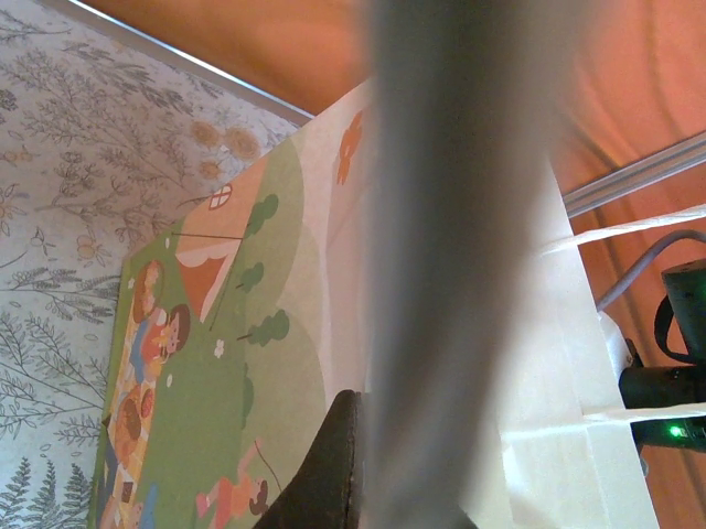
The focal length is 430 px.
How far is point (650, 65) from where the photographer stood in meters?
0.545

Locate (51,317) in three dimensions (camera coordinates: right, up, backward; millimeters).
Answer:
(-194, -35, -273)

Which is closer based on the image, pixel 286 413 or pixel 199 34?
pixel 286 413

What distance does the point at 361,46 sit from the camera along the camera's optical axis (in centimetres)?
47.6

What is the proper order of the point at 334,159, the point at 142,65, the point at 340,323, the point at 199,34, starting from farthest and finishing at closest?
the point at 199,34, the point at 142,65, the point at 334,159, the point at 340,323

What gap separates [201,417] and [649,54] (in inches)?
25.21

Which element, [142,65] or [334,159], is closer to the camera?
[334,159]

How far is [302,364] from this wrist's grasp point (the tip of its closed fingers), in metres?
0.054

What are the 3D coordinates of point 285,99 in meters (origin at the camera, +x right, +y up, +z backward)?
(-0.084, 0.200, -0.524)

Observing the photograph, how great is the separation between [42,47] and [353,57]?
0.296 m

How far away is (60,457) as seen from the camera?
0.252m

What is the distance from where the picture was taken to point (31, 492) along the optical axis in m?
0.238

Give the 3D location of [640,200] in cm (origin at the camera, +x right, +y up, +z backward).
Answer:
(50.5, 11.1, -75.1)

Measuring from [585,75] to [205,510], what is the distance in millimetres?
627

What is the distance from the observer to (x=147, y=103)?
14.80 inches

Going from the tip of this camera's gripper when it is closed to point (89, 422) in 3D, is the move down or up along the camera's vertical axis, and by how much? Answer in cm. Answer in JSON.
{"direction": "down", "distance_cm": 6.7}

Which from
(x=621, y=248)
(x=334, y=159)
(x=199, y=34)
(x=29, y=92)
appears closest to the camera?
(x=334, y=159)

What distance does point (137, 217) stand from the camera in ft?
1.097

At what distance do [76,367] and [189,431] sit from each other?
13.3 cm

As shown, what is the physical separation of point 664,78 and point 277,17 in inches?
20.03

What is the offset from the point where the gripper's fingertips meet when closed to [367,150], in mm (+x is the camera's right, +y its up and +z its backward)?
(3, 72, -54)

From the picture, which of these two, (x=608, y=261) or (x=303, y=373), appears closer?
(x=303, y=373)

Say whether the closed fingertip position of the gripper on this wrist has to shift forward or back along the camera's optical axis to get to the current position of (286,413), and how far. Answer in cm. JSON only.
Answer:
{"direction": "forward", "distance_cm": 5.1}

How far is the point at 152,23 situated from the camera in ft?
1.360

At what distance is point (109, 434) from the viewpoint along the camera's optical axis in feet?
0.838

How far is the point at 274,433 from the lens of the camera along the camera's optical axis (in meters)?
0.149
